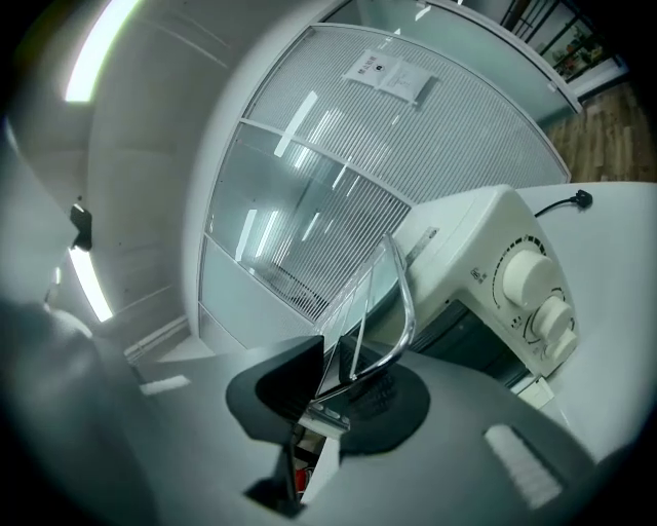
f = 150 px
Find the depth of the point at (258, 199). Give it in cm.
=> 101.0
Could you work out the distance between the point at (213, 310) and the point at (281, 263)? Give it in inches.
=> 54.7
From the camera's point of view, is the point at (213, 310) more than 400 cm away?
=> No
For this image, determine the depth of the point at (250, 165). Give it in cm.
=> 94.9
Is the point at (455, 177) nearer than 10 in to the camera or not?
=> No
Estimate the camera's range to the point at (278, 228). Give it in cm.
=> 102.5
